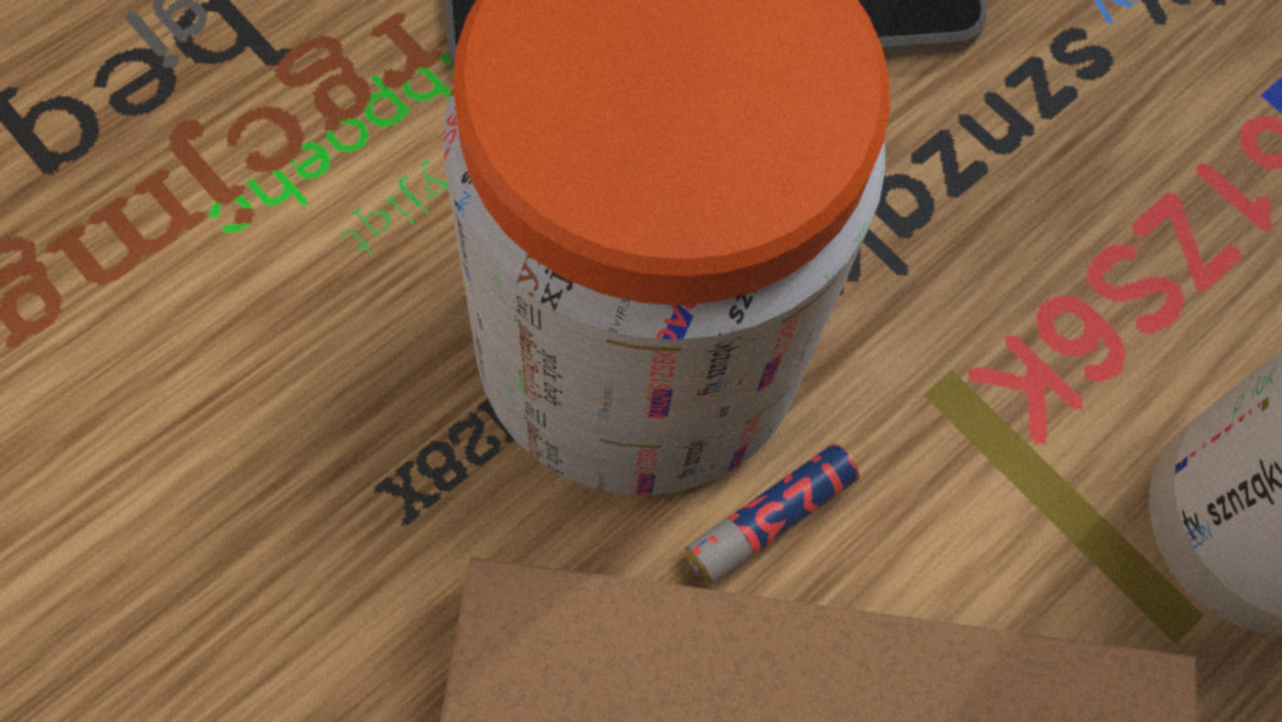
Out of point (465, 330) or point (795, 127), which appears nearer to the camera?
point (795, 127)

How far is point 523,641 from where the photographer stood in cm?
27.2

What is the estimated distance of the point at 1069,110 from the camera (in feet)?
1.195

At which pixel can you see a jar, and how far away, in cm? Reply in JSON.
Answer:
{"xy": [658, 219], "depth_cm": 21.3}

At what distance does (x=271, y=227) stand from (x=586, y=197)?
5.96 inches

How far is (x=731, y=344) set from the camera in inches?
9.19

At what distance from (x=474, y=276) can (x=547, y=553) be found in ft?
0.283

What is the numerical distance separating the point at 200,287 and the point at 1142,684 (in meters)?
0.234

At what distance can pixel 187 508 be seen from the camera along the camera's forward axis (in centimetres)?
31.1

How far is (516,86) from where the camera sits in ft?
0.724

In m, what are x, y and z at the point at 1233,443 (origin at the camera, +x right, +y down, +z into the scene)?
(0.124, 0.017, 0.281)

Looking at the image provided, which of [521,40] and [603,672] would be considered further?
[603,672]

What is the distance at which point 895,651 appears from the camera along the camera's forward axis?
0.275m

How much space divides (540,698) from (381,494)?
7.1 cm

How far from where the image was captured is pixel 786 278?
228 mm

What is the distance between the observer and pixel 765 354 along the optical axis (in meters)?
0.246

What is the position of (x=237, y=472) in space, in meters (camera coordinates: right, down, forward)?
(-0.094, 0.026, 0.315)

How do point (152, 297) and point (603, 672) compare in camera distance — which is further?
point (152, 297)
